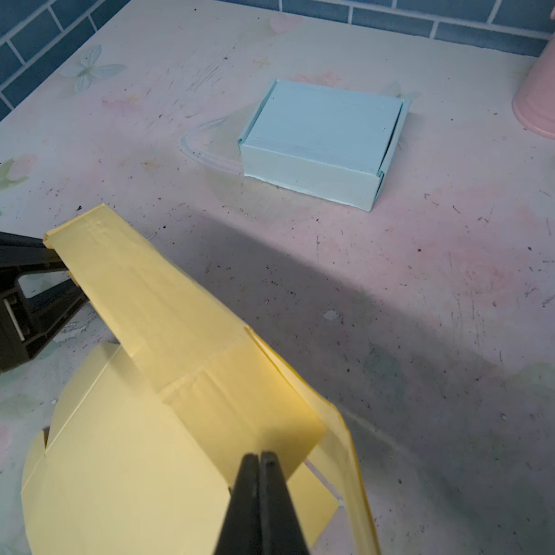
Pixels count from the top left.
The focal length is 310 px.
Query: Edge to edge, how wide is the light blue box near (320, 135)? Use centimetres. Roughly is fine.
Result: 16 centimeters
